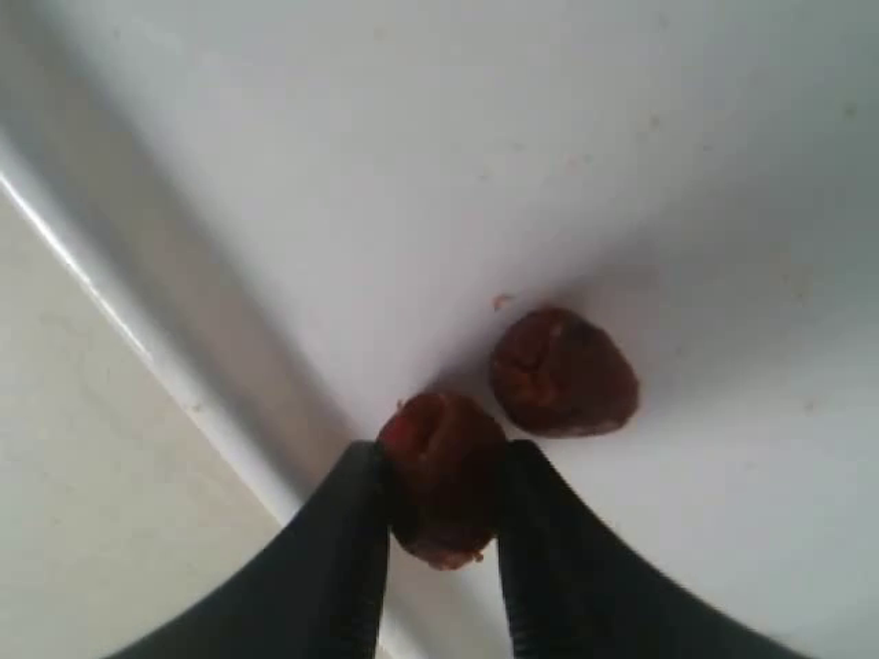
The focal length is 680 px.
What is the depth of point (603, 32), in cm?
10.8
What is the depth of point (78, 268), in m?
0.112
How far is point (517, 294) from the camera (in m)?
0.124
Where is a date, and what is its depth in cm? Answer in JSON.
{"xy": [442, 474], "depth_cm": 11.4}
